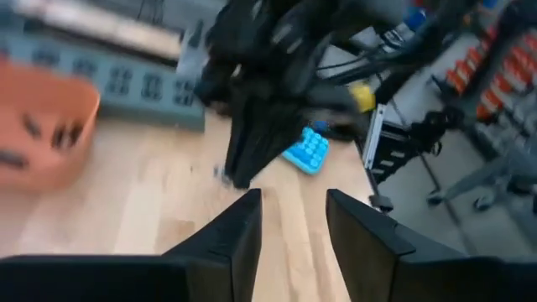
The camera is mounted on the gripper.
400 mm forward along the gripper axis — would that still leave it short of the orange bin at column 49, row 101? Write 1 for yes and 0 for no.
0
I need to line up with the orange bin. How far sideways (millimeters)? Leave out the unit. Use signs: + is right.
-320
